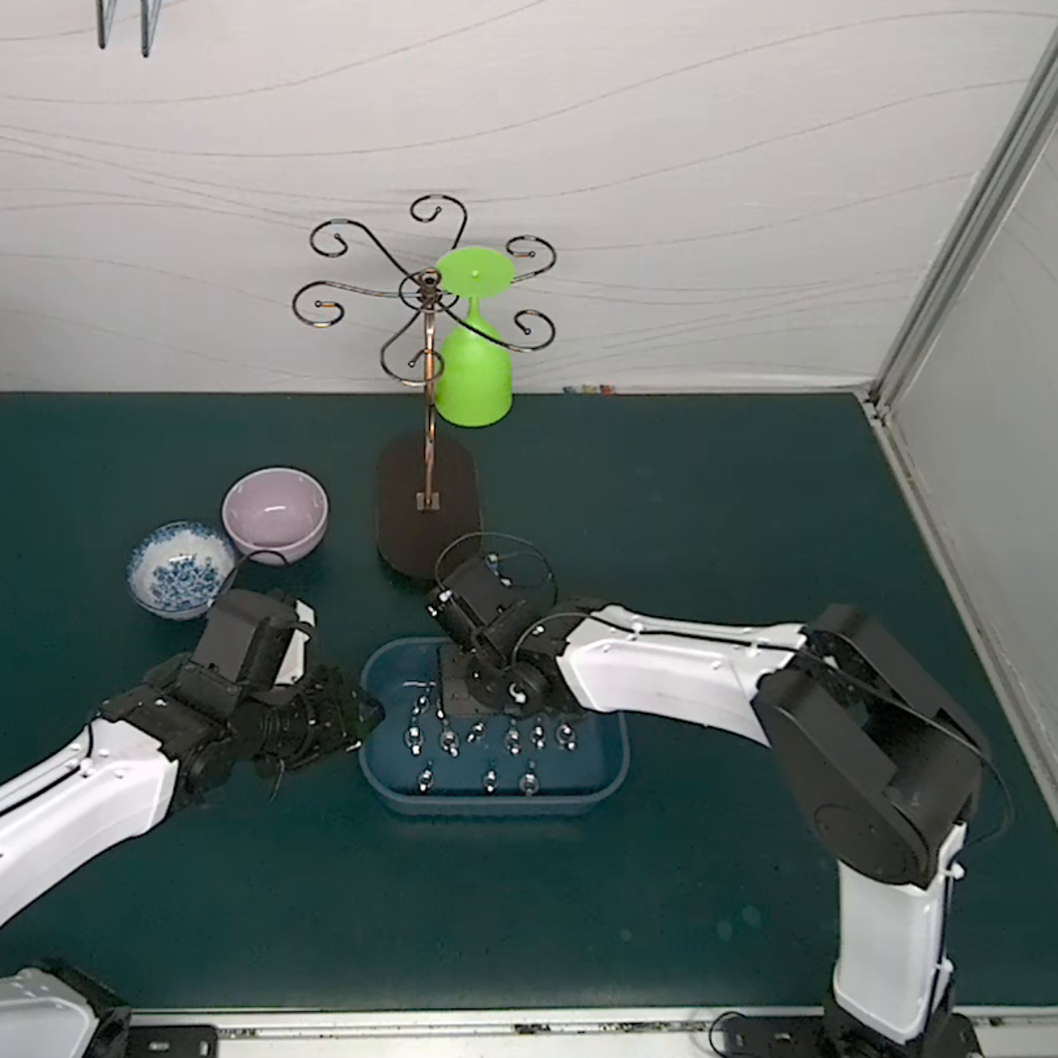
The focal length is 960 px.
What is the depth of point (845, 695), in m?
0.571
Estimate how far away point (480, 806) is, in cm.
87.3
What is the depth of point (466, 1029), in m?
0.785
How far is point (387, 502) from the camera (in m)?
1.107
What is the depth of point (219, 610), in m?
0.683
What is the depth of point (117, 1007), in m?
0.664
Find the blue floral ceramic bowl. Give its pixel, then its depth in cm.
(183, 569), 105.3 cm
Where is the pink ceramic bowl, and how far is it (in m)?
(272, 514), 1.070 m
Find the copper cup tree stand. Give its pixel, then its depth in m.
(432, 481), 1.078 m
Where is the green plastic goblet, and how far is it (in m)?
(474, 366), 0.947 m
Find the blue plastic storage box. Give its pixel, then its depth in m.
(424, 753), 0.912 m
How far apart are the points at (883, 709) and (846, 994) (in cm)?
23.8
